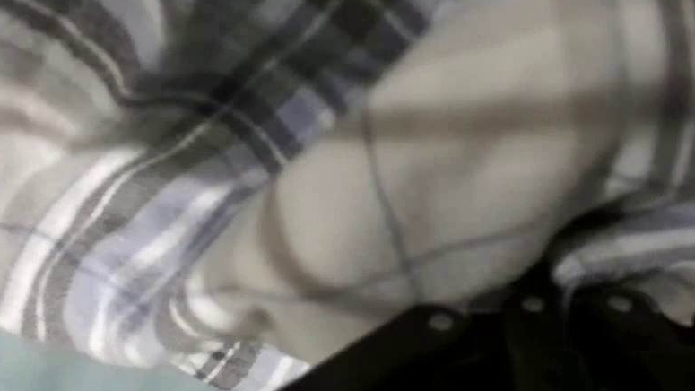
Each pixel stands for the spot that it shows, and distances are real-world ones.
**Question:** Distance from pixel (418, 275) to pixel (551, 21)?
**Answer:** 5.8 centimetres

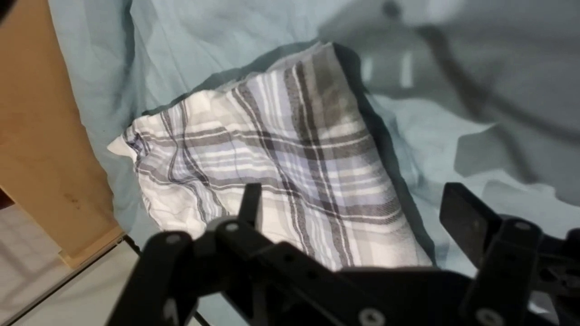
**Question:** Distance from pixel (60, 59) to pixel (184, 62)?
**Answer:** 19.4 centimetres

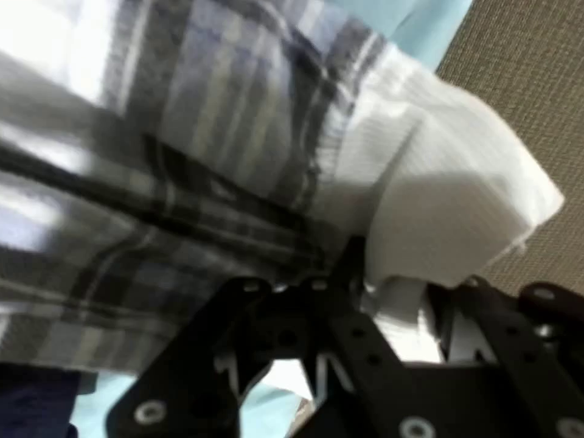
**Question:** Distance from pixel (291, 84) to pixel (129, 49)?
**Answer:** 4.4 centimetres

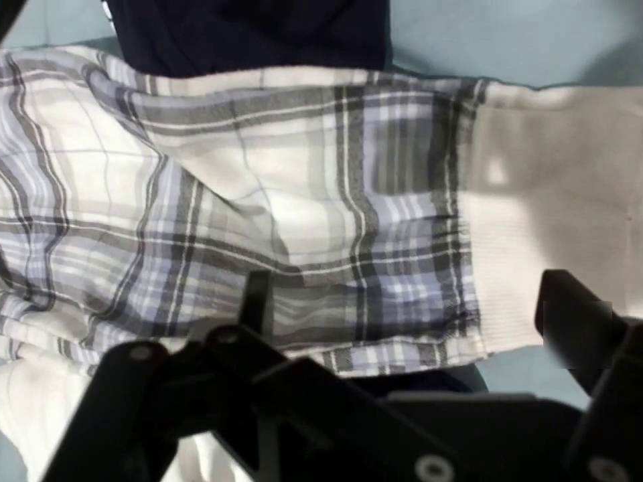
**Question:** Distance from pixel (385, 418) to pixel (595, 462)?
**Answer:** 3.1 centimetres

